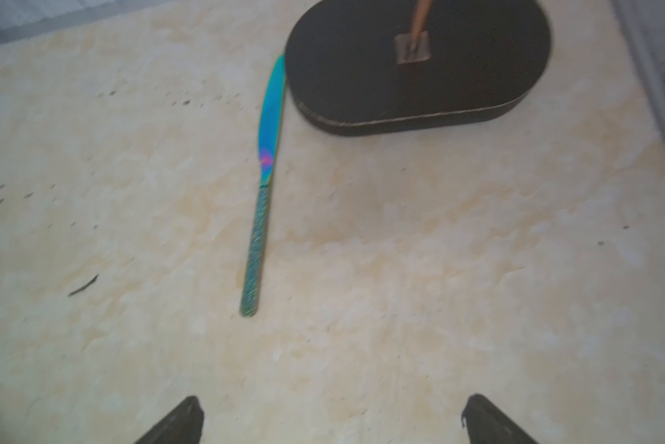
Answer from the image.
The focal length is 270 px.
Compute the x-y correction (tool frame, no approach) needed to point the gripper at the knife @ 273,100.
A: left: 58 mm / down: 93 mm
B: right: 58 mm / up: 93 mm
C: left: 58 mm / up: 93 mm
D: right: 58 mm / down: 93 mm
C
Give the along-axis distance from the fingertip plane to the knife @ 273,100.
A: 381 mm
B: 61 mm
C: 113 mm
D: 207 mm
D
